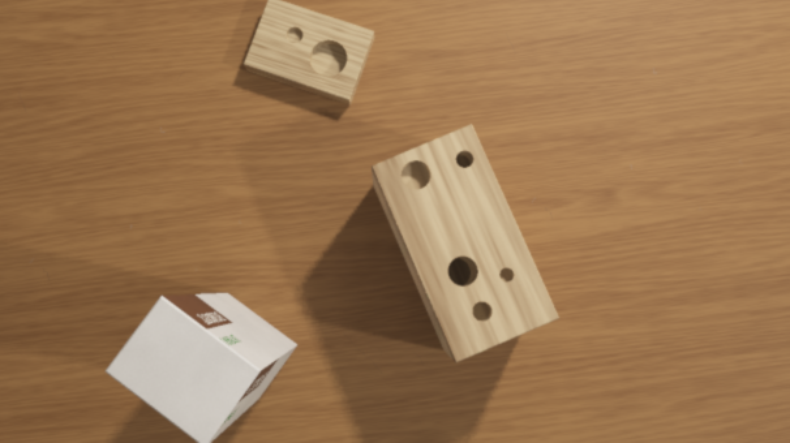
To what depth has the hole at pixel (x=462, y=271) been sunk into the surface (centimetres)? 3 centimetres
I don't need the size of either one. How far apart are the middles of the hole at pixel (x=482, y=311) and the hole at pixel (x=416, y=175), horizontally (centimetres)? 8 centimetres
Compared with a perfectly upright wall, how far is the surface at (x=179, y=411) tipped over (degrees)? 90°
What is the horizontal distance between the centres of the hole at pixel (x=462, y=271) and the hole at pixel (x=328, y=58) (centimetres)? 16 centimetres
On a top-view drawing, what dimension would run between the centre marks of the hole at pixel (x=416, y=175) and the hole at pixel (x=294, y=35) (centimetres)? 13 centimetres
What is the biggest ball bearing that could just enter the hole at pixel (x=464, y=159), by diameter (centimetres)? 1 centimetre
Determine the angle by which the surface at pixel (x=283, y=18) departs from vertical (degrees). 90°
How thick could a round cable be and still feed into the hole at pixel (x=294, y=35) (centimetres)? 1 centimetre
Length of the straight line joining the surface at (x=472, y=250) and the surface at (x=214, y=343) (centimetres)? 15 centimetres
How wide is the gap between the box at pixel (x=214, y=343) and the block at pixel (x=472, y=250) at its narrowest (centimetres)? 8 centimetres
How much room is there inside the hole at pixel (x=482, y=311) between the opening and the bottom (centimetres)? 1 centimetre
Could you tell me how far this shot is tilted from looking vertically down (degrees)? 6°
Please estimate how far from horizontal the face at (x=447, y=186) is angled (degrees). 0°
